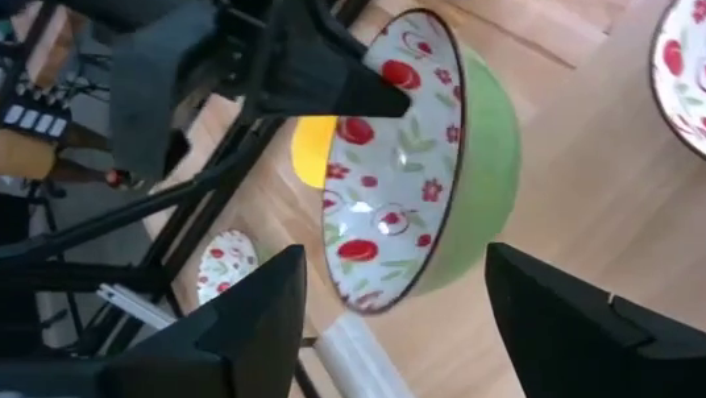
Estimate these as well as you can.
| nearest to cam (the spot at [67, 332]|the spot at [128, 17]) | The spot at [128, 17] |
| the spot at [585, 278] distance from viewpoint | 24.1 cm |
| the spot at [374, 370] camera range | 30.6 cm |
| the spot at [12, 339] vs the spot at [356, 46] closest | The spot at [356, 46] |
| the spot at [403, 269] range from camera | 19.6 cm |
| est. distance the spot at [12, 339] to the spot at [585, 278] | 352.4 cm |
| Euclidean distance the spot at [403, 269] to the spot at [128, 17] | 16.2 cm |
